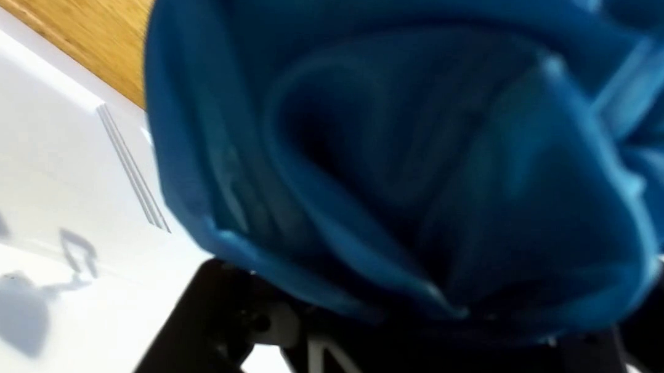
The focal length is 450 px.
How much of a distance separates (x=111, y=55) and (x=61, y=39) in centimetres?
11.8

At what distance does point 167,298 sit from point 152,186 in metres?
0.36

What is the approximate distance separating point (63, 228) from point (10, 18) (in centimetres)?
81.2

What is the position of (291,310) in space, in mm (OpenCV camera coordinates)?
(-10, 31, 113)

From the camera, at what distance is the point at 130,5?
1158 mm

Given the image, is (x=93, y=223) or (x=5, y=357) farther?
(x=93, y=223)

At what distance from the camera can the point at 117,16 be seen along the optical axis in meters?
1.15

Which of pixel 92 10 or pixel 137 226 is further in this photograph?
pixel 92 10

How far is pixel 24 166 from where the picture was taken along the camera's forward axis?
51.5 cm

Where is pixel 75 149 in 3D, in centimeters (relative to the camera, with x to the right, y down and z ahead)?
(-39.2, -5.7, 68.8)

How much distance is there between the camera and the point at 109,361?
36.2 cm

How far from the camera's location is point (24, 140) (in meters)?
0.57

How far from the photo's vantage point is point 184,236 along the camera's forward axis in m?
0.71

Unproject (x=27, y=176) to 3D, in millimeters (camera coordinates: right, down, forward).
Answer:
(-338, -11, 498)

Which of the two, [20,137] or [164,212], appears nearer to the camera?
[20,137]

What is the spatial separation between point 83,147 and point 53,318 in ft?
1.44

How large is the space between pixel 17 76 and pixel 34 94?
4.6 centimetres

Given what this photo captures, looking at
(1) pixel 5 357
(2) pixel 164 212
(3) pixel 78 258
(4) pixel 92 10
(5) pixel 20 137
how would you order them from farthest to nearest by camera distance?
(4) pixel 92 10 > (2) pixel 164 212 > (5) pixel 20 137 > (3) pixel 78 258 > (1) pixel 5 357

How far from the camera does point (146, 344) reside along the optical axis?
41.5 centimetres

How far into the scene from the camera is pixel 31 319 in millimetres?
338

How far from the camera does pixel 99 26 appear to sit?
3.760 ft

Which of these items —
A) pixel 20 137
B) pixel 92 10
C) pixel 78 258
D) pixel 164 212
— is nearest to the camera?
pixel 78 258

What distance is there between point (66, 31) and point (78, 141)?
0.56m
